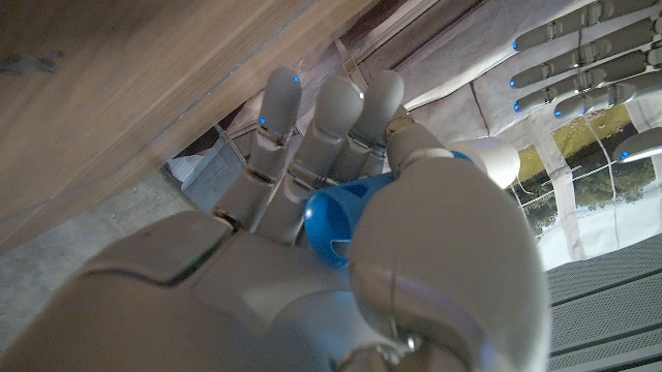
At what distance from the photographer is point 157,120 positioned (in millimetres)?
280

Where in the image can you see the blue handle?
(331, 224)

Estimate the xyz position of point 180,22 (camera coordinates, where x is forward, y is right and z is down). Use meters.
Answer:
(0.147, -0.099, -0.102)

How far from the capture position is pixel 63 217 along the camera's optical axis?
0.420 m

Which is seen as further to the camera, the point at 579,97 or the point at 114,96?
the point at 579,97

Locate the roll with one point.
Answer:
(498, 156)

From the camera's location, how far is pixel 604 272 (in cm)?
111.9

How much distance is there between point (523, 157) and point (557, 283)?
3.451ft

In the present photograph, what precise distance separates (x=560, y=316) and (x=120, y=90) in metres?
1.808

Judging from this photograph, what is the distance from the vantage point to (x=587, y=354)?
3.952 feet

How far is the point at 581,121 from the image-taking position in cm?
52.6

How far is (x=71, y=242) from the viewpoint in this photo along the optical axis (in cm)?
45.5

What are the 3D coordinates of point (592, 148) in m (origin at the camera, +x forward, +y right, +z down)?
(0.528, 0.591, -0.097)

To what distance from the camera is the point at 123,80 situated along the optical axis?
0.163 meters

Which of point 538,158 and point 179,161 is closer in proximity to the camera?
point 538,158

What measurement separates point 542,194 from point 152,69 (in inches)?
30.33

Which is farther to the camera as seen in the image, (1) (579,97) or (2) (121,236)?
(2) (121,236)

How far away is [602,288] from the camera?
3.717 feet

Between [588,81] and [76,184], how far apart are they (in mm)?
573
